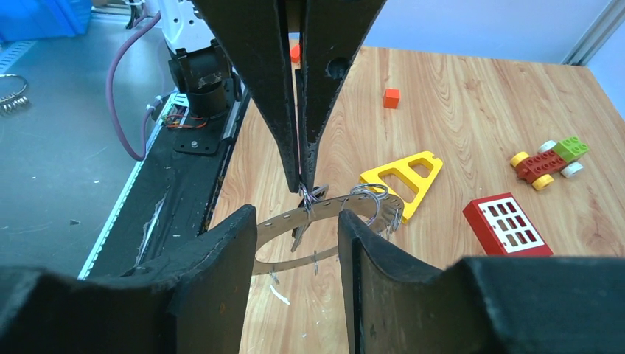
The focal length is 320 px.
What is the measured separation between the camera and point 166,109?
563 mm

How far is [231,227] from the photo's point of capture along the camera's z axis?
4.53 inches

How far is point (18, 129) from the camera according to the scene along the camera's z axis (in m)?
0.521

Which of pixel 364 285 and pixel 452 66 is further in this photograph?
pixel 452 66

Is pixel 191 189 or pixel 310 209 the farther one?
pixel 191 189

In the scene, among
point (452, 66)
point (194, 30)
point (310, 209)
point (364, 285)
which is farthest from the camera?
point (452, 66)

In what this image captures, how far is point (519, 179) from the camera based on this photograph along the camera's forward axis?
0.503 meters

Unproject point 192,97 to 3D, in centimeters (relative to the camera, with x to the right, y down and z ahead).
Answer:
(-18.6, -12.4, 50.4)

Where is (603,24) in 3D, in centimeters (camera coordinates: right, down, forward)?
(61.7, -31.6, 66.0)

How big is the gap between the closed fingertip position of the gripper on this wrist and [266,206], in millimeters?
315

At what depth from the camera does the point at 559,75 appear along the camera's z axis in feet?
2.195

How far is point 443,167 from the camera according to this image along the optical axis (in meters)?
0.511

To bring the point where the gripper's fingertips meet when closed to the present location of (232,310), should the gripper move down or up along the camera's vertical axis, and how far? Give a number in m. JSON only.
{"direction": "down", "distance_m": 0.026}

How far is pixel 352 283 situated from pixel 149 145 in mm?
505

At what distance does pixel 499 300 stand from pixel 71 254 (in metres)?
0.502

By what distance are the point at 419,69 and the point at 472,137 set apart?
0.651 ft

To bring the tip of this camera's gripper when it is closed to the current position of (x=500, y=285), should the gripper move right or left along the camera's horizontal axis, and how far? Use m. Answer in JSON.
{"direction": "right", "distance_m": 0.026}

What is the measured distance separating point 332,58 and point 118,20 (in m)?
0.833

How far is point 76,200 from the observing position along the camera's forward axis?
0.448 m

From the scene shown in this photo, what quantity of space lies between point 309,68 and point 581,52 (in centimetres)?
89.8

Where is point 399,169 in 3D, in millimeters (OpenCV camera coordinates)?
(138, -8, 486)

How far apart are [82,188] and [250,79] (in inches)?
18.78

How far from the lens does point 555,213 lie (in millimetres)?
468

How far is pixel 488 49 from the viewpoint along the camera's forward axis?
73.9 centimetres

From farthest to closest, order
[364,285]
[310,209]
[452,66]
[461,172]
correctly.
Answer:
[452,66] → [461,172] → [310,209] → [364,285]

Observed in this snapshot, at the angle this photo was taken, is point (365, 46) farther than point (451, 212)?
Yes

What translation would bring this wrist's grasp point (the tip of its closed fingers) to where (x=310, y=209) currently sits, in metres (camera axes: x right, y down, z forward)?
(0.007, 0.000, 0.017)
